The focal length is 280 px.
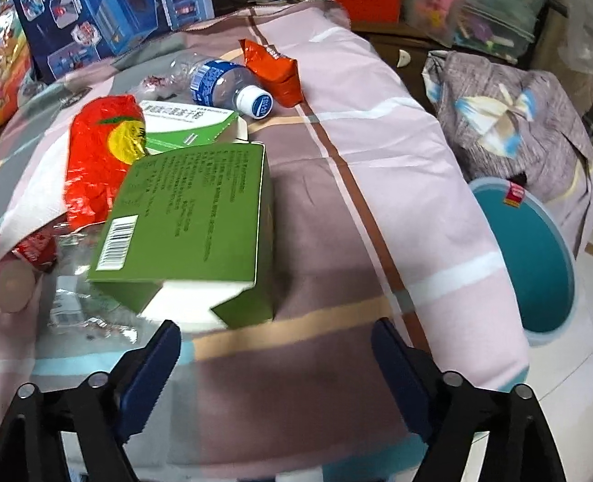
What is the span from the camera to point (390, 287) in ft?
0.589

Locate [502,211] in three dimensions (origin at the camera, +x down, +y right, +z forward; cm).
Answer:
(-4.8, 32.5, 35.1)

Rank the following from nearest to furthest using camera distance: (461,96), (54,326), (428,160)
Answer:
(54,326) → (428,160) → (461,96)

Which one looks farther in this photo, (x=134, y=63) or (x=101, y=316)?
(x=134, y=63)

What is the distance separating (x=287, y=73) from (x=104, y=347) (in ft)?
0.944

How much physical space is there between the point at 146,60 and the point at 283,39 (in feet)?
0.894

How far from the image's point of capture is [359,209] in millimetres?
212

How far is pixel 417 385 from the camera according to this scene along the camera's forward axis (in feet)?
0.228

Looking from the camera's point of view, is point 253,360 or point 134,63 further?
point 134,63

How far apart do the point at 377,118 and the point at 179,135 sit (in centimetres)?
20.4

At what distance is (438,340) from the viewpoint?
0.514 ft

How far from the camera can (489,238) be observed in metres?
0.197

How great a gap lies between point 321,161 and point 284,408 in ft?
0.635

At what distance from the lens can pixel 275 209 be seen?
213 millimetres

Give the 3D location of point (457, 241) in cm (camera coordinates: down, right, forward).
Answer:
(-0.1, 12.5, 19.1)

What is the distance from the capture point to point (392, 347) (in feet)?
0.291

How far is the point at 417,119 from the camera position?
0.848 feet

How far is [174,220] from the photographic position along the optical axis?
0.134m

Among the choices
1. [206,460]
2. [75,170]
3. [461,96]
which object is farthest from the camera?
[461,96]

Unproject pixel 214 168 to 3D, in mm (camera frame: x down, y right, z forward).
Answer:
(-42, -47, 153)

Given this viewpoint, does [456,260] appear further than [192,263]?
Yes

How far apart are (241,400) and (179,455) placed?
55 millimetres

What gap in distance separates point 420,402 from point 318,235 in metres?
0.146
